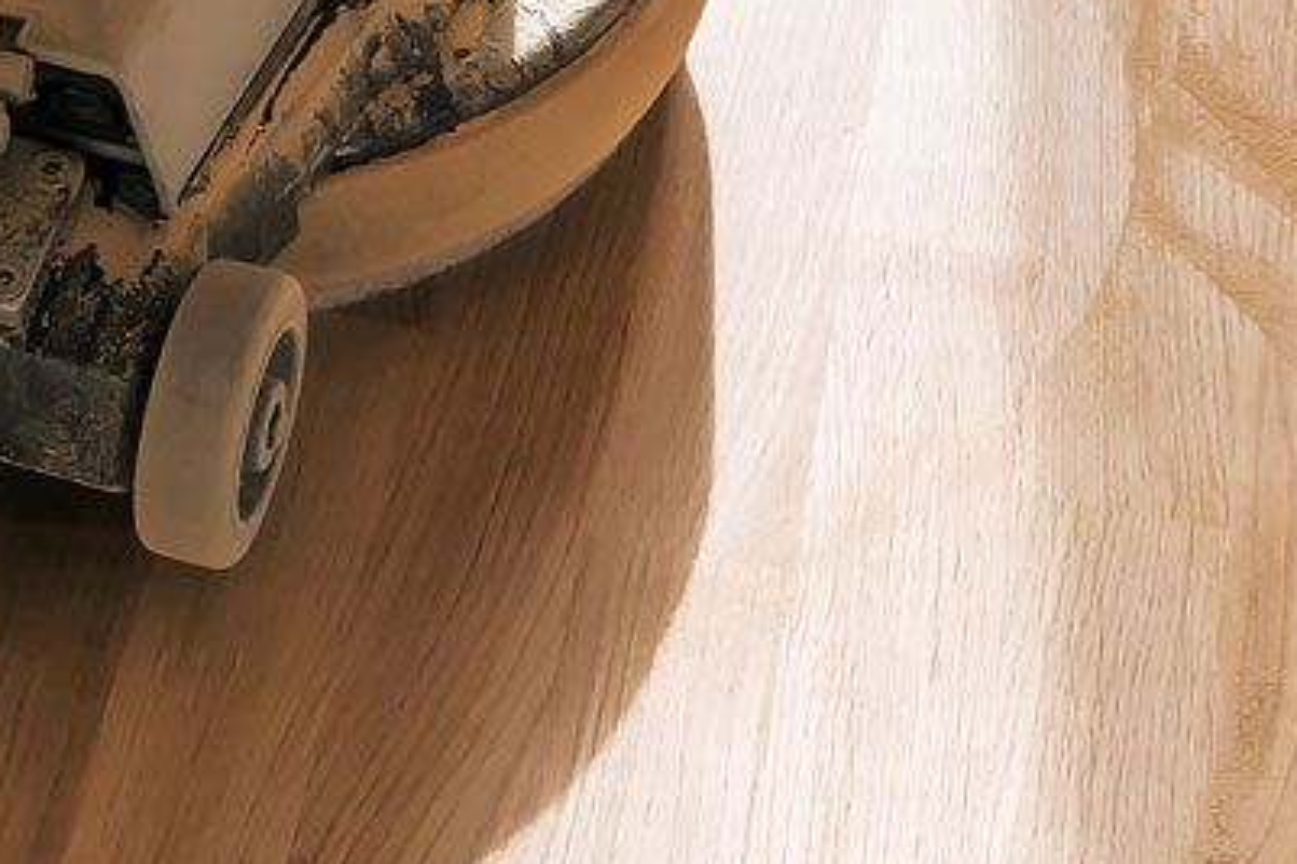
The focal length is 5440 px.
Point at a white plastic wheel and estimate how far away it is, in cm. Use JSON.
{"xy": [218, 415], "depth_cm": 200.9}
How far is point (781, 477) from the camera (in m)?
2.167
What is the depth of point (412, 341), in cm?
220.9
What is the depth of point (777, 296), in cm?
223.3
